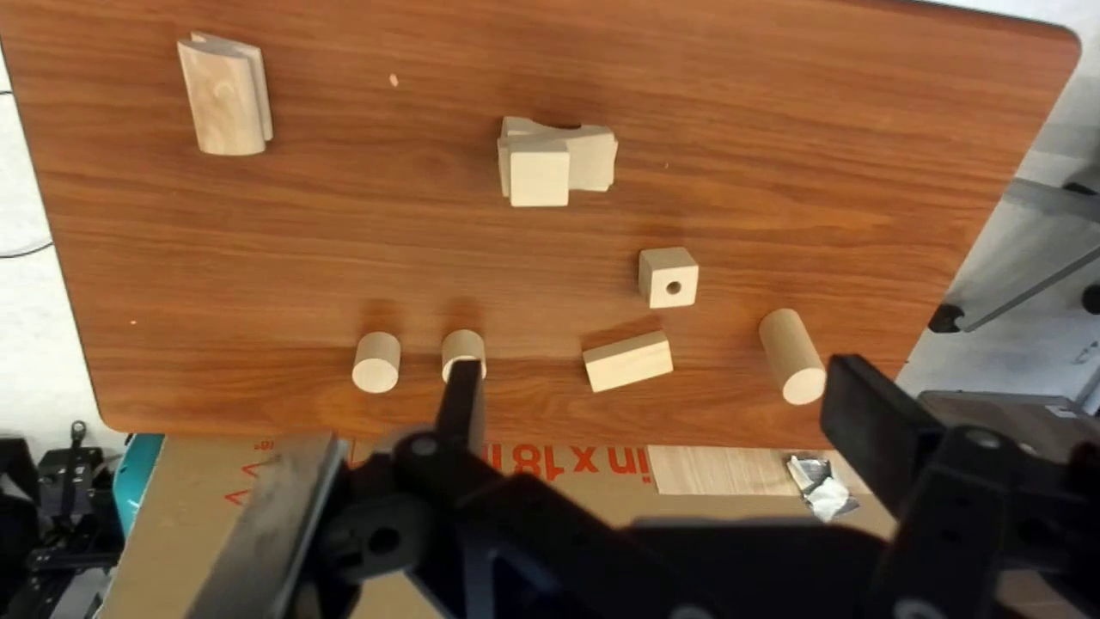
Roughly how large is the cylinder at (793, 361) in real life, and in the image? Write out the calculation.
Actual span: about 6.8 cm
Opposite edges: (770, 314), (813, 401)
Span in the image = sqrt((813 - 770)^2 + (401 - 314)^2) = 97 px
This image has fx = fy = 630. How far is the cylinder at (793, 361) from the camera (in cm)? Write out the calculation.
Depth = focal length * actual span / span in the image = 630 * 6.8 / 97 = 44.2 cm
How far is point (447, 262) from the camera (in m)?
0.404
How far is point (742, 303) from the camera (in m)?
0.454
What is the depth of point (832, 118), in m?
0.385
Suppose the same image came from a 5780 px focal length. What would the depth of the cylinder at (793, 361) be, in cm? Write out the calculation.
Depth = focal length * actual span / span in the image = 5780 * 6.8 / 97 = 405.2 cm
